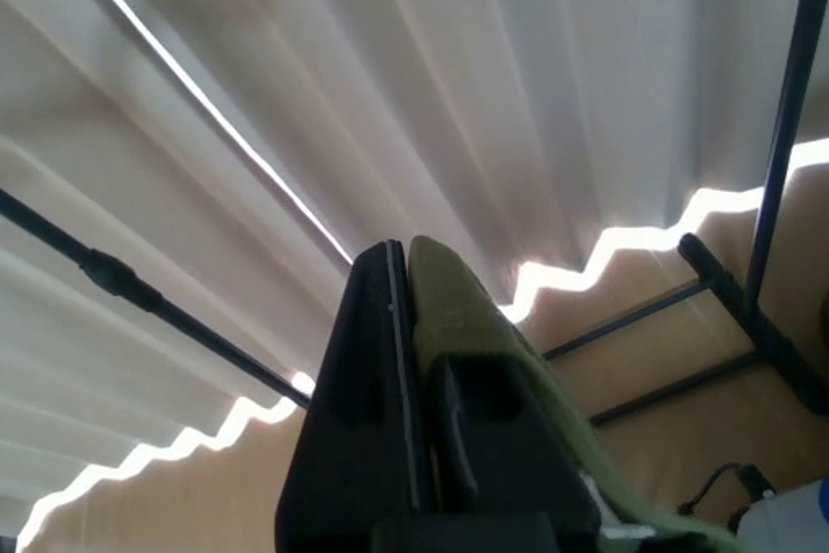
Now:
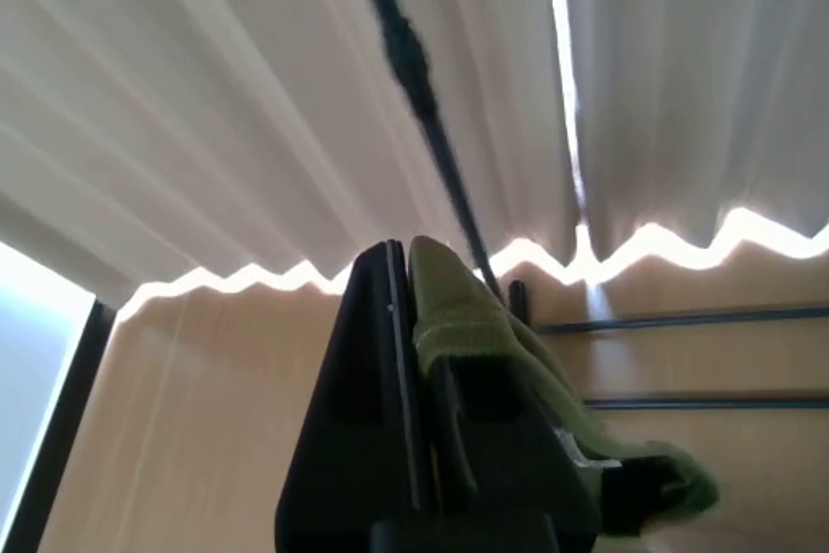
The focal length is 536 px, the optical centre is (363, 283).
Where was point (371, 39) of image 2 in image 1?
[142, 241]
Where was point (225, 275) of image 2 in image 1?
[117, 464]
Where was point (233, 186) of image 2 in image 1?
[84, 384]
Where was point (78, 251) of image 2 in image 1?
out of view
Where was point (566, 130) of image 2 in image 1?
[344, 256]
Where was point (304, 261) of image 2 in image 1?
[186, 428]
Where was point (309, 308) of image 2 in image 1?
[203, 470]
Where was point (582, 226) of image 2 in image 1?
hidden
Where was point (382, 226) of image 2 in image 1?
[239, 374]
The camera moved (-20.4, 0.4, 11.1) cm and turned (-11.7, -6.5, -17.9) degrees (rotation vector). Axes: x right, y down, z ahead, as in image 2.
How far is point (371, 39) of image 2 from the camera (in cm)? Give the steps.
Match in image 1: (142, 241)
Lens distortion: small
Corrected for the turn = (142, 241) rotated by (11.7, 6.5, 17.9) degrees = (241, 74)
Shift in x = 241 - 371 = -130 px
Pixels from centre = 241 - 363 = -122 px
Depth = (focal length · move right - pixels from centre · move ahead) / shift = (536 · (-20.4) - (-122) · 11.1) / (-130) = (-10934.4 - (-1354.2)) / (-130) = -9580.2 / (-130) = 73.7 cm
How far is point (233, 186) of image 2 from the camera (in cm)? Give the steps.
Match in image 1: (84, 384)
Lens distortion: small
Corrected for the turn = (84, 384) rotated by (11.7, 6.5, 17.9) degrees = (157, 196)
Shift in x = 157 - 233 = -76 px
Pixels from centre = 157 - 363 = -206 px
Depth = (focal length · move right - pixels from centre · move ahead) / shift = (536 · (-20.4) - (-206) · 11.1) / (-76) = (-10934.4 - (-2286.6)) / (-76) = -8647.8 / (-76) = 113.8 cm
